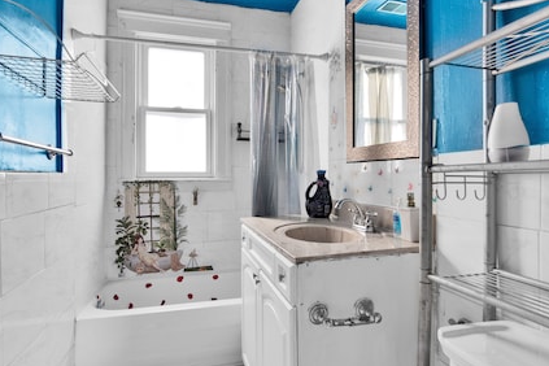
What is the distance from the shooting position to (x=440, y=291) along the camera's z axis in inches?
46.2

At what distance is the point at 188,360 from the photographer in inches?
77.6

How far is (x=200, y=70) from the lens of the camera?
2686 mm

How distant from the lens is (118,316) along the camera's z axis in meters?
1.89

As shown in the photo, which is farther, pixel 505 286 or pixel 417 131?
pixel 417 131

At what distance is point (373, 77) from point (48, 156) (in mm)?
1526

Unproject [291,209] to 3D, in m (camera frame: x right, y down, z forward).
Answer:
(0.11, 0.17, 2.27)

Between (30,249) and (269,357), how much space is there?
100 centimetres

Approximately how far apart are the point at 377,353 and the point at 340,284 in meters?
0.27

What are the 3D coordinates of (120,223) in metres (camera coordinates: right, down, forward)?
(-1.10, 0.29, 2.53)

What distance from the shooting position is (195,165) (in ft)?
8.79

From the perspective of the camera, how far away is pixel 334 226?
1.73 m

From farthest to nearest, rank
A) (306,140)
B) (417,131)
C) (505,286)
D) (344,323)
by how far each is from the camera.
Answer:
1. (306,140)
2. (417,131)
3. (344,323)
4. (505,286)

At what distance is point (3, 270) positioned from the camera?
116 centimetres

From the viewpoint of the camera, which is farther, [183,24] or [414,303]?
[183,24]

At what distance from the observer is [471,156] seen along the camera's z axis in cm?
106

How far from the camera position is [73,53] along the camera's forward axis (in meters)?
1.83

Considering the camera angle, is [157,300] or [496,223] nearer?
[496,223]

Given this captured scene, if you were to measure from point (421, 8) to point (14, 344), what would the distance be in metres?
1.92

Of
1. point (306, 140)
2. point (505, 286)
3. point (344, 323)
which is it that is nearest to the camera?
point (505, 286)

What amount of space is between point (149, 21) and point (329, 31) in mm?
1337

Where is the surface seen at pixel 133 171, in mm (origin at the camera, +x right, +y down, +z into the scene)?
(-1015, -84, 2532)

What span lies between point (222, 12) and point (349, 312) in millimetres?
2422
